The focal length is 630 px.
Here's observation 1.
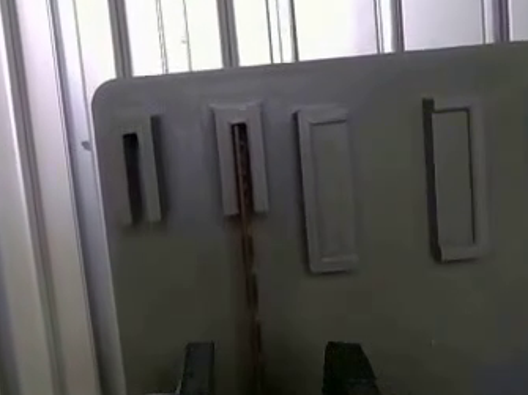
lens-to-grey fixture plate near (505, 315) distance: 241mm.
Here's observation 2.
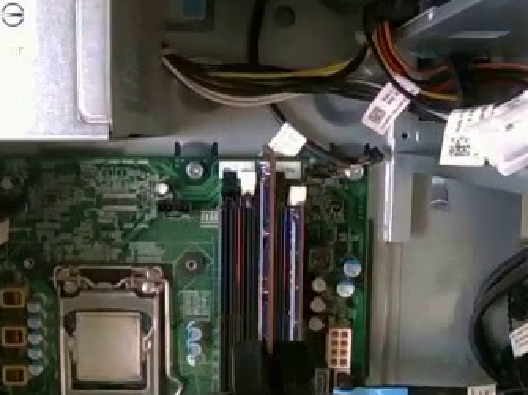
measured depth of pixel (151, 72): 218mm.
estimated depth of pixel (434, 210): 308mm.
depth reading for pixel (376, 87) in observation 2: 279mm.
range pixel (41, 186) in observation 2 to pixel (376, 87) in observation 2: 156mm.
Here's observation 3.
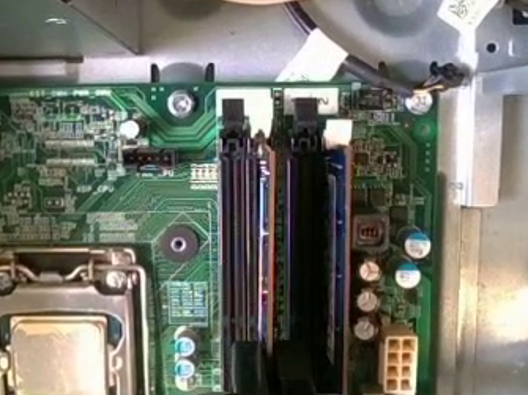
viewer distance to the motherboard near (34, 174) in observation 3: 187mm.
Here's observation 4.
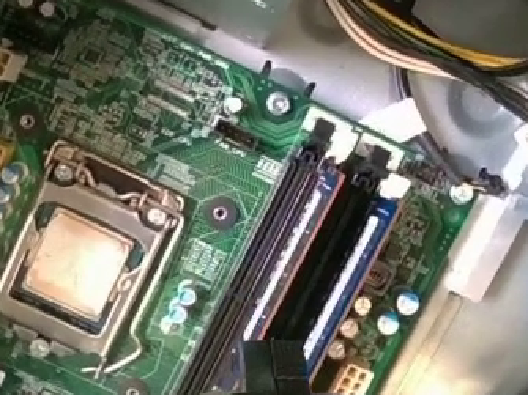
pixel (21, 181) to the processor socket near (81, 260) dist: 35mm.
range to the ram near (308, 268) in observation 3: 177mm.
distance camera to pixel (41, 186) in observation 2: 277mm.
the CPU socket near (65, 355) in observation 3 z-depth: 191mm.
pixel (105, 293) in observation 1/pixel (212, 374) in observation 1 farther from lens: Pixel (105, 293) in observation 1.
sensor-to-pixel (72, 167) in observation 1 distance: 230mm.
